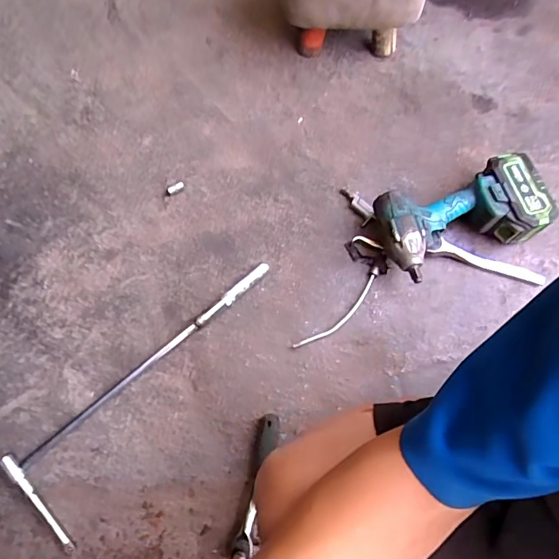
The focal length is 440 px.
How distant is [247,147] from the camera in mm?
840

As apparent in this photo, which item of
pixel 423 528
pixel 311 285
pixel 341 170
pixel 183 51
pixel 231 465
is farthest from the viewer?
pixel 183 51

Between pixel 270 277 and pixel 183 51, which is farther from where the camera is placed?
pixel 183 51

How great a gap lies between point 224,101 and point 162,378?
0.554 metres

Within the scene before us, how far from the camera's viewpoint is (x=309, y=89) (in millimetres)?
880

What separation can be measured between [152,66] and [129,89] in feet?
0.222

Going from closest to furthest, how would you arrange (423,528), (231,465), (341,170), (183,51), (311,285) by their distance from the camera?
(423,528), (231,465), (311,285), (341,170), (183,51)

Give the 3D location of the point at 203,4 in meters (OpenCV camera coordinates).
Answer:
(-0.162, -0.588, 0.954)

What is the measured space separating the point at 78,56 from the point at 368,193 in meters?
0.684

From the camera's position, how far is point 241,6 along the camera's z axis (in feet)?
3.031

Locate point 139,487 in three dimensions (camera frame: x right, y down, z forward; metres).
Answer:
(-0.207, 0.307, 0.640)

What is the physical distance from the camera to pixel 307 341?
2.237 feet

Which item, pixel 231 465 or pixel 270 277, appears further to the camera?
pixel 270 277

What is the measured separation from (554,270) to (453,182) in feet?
0.721

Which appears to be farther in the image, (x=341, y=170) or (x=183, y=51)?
(x=183, y=51)

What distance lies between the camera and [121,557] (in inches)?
24.06

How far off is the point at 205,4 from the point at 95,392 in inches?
32.34

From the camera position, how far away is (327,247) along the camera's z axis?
0.723 m

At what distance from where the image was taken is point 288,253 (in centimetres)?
73.3

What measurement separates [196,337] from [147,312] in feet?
0.306

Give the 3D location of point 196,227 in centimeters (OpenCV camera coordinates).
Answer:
(-14.4, -9.0, 76.3)

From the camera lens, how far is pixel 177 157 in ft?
2.710

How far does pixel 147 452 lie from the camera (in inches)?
25.40
